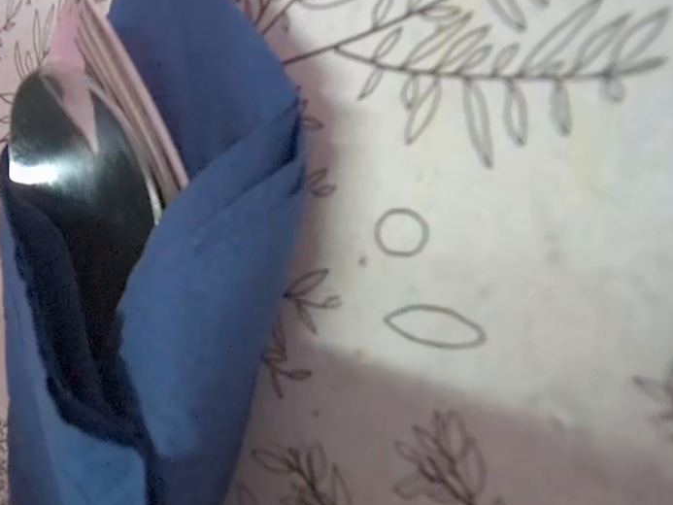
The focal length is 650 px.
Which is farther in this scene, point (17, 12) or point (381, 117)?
point (17, 12)

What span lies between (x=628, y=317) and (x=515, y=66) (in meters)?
0.027

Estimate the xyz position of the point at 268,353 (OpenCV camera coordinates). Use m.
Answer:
(-0.010, 0.014, 0.095)

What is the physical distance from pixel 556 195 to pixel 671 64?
15 millimetres

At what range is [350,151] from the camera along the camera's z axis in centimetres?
9.1

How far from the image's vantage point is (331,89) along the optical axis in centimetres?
9.2

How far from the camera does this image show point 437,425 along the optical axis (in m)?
0.083

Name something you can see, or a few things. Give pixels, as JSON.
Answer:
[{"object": "paper napkin", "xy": [192, 332]}]

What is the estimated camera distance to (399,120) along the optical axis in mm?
88

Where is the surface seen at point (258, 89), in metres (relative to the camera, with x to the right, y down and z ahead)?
(-0.011, -0.021, 0.092)

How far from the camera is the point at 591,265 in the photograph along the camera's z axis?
0.077m

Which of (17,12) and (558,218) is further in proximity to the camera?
(17,12)

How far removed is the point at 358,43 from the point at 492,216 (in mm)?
28

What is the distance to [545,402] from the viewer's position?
7.8 centimetres

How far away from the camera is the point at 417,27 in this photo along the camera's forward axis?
0.087 meters

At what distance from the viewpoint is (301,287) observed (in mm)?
93
